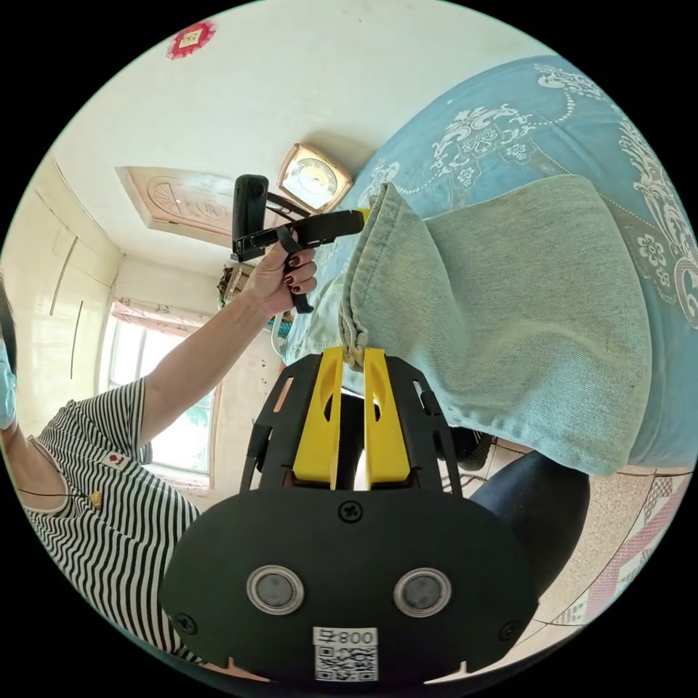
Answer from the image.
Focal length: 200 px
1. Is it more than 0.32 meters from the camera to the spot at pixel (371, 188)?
yep
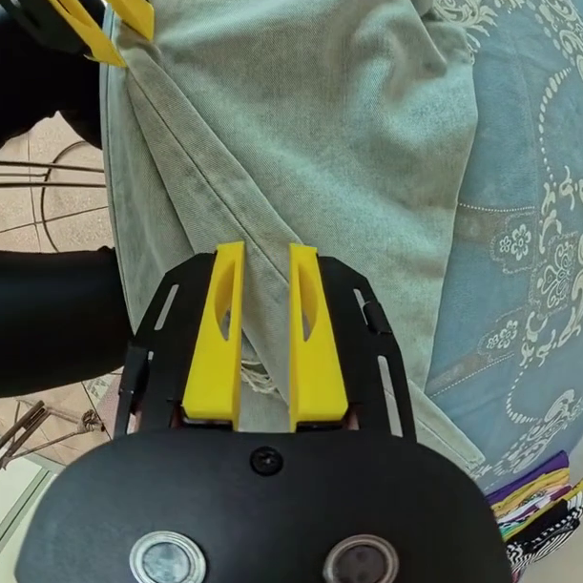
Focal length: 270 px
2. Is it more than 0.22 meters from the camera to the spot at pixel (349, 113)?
nope
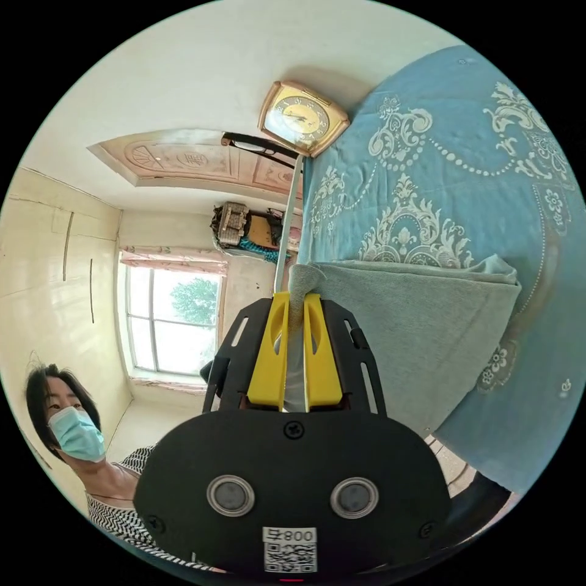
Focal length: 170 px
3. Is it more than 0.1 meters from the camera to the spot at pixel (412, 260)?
yep
